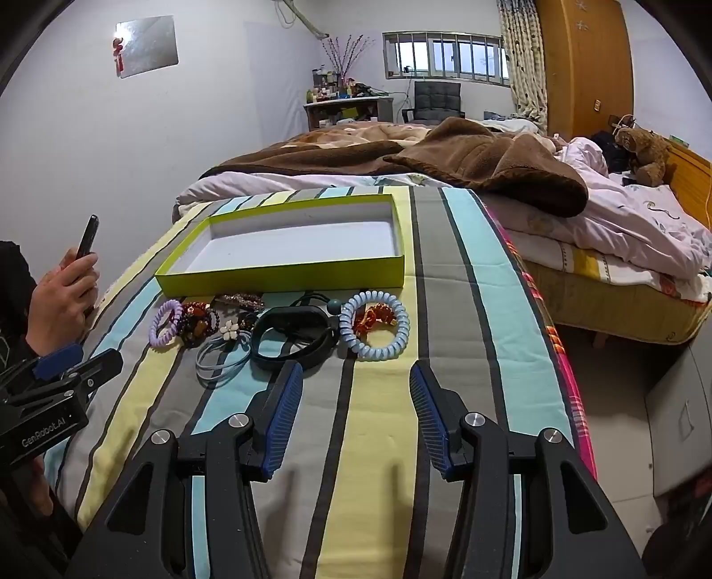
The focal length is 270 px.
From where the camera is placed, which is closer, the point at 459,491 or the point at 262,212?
the point at 459,491

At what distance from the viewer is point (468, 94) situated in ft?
5.978

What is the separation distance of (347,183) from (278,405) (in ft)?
1.958

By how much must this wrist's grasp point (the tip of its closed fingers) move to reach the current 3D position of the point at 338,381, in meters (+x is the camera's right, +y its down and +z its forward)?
(-0.011, 0.019, 0.050)

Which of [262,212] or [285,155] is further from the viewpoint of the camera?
[285,155]

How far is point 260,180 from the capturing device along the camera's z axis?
671mm

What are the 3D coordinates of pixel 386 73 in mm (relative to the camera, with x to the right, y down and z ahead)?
(311, -2190, 1975)

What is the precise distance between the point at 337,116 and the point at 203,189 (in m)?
2.130

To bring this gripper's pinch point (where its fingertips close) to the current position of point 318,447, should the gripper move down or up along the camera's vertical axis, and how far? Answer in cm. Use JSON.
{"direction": "down", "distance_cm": 5.2}

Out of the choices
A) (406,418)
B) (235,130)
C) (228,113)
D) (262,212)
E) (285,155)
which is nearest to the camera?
(406,418)

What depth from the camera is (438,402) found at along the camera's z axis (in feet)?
0.281

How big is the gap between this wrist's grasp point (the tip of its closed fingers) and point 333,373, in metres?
0.060

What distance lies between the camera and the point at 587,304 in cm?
46.5

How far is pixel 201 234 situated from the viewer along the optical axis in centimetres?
35.1

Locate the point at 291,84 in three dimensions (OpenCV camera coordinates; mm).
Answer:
(-545, -1866, 1796)

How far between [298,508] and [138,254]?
1.484 meters

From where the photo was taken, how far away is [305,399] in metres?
0.172

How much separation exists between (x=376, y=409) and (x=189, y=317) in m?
0.177

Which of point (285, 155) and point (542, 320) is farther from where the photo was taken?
point (285, 155)

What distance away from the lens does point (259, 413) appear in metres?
0.081

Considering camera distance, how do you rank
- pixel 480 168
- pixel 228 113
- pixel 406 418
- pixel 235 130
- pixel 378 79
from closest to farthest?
pixel 406 418 < pixel 480 168 < pixel 228 113 < pixel 235 130 < pixel 378 79

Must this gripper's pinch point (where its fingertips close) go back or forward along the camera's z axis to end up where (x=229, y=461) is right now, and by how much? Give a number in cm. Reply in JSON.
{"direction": "back", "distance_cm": 7.1}

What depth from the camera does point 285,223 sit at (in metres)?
0.367

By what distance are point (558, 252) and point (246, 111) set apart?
6.516ft

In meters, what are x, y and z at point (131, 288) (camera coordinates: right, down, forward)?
(-0.325, -0.015, 0.302)

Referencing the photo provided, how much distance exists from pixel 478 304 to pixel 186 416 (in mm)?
251

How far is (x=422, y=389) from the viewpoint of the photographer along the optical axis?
0.099 metres
